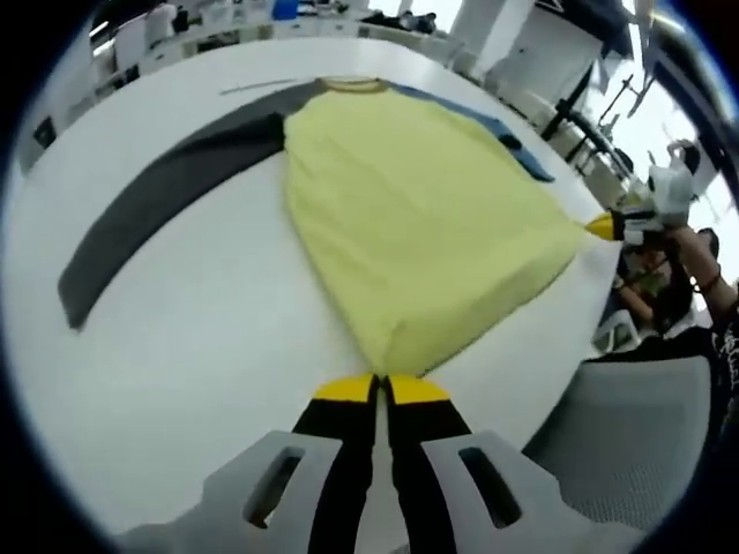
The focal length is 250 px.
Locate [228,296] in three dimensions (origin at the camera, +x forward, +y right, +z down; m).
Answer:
(0.136, -0.096, 0.016)

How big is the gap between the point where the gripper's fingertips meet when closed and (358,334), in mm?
23

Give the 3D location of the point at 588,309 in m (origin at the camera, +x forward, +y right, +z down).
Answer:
(0.217, 0.258, 0.047)

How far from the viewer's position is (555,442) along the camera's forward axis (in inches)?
5.22

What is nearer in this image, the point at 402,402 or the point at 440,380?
the point at 402,402

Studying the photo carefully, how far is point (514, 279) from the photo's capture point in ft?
0.63

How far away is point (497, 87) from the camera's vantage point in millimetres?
2331

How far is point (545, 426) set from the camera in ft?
0.46

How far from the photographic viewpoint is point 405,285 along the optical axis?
0.527ft

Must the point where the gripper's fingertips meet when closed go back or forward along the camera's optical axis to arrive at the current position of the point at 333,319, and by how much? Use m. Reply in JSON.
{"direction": "forward", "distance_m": 0.023}

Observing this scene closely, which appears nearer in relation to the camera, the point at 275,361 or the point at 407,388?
the point at 407,388

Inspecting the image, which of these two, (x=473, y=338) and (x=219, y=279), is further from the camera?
(x=473, y=338)

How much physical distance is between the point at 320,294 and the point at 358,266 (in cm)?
3.1

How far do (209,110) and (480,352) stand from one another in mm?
430

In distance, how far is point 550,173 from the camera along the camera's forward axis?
0.38m

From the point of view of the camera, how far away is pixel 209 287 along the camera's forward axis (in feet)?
0.44

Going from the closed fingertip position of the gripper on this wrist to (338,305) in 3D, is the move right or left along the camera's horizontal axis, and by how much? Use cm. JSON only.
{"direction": "left", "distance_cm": 2.2}

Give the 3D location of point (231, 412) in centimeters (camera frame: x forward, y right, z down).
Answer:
(10.4, -8.4, 8.0)

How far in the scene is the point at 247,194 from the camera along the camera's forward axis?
0.17 meters

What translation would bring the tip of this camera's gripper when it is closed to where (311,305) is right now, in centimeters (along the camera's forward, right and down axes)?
(2.4, -3.9, -3.0)

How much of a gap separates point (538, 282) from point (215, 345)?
273mm

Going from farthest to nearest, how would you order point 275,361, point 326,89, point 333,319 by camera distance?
point 326,89, point 333,319, point 275,361

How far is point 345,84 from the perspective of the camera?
31.4cm

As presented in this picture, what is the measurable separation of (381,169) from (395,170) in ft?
0.05

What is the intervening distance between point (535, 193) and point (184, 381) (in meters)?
0.43

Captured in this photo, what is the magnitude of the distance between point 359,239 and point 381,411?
0.372 feet

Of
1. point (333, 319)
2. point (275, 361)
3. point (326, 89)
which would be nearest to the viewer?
point (275, 361)
